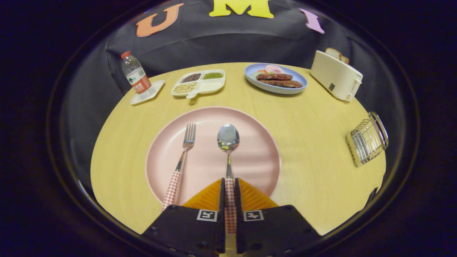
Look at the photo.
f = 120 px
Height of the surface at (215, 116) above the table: 1.6 cm
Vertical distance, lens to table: 18.5 cm
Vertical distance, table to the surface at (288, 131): 0.0 cm
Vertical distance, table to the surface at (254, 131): 1.8 cm
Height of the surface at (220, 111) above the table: 2.5 cm
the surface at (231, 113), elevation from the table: 2.5 cm
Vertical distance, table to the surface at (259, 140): 1.6 cm
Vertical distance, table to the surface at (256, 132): 1.8 cm
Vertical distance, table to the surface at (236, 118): 2.0 cm
